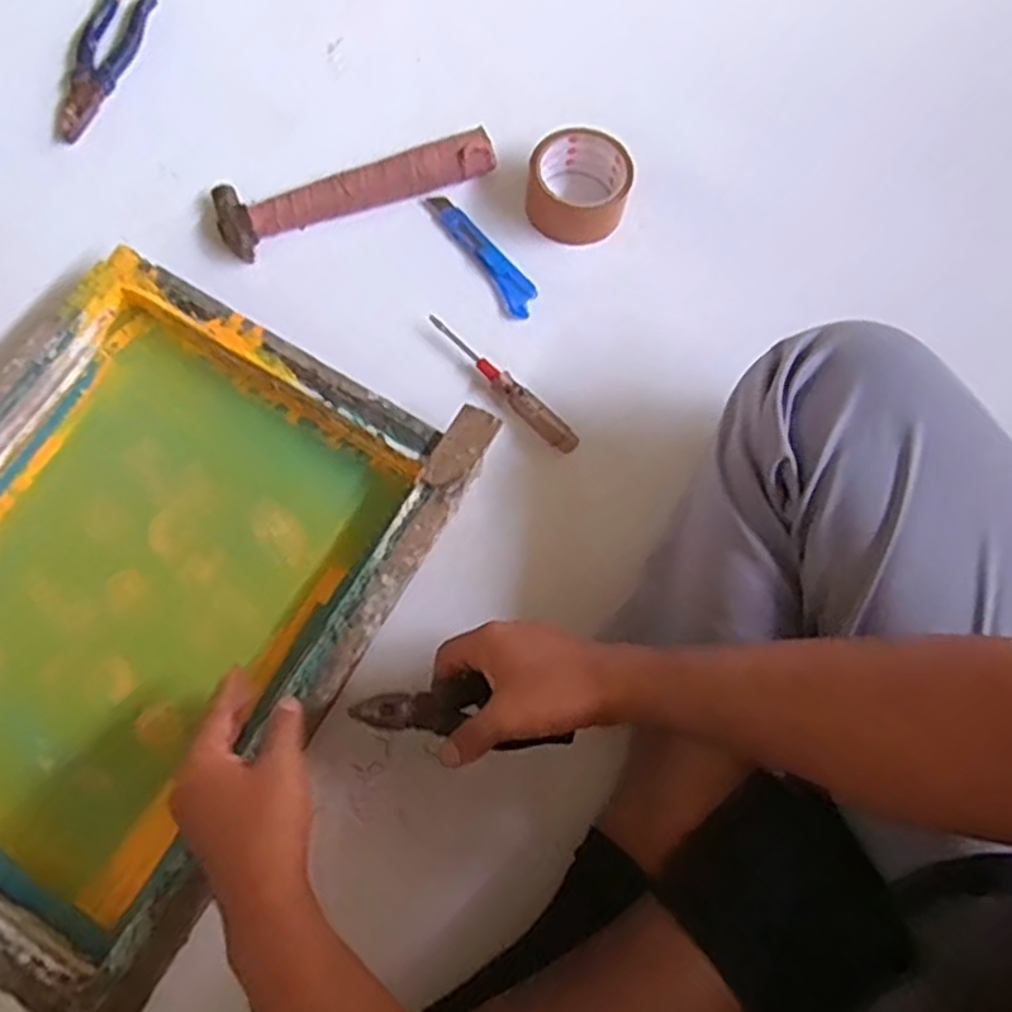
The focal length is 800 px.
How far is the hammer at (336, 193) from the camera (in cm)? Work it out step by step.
Opposite edges: (215, 224), (497, 161)
True size parallel to the image plane ≈ 27.1 cm
Apparent size = √((497 - 215)² + (224 - 161)²) = 289 px
Depth = focal length × true size / apparent size = 800 × 27.1 / 289 = 75.0 cm
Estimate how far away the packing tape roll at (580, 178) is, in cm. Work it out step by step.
Opposite edges: (579, 125), (579, 246)
True size parallel to the image plane ≈ 11.2 cm
Apparent size = 246 - 125 = 121 px
Depth = focal length × true size / apparent size = 800 × 11.2 / 121 = 74.0 cm
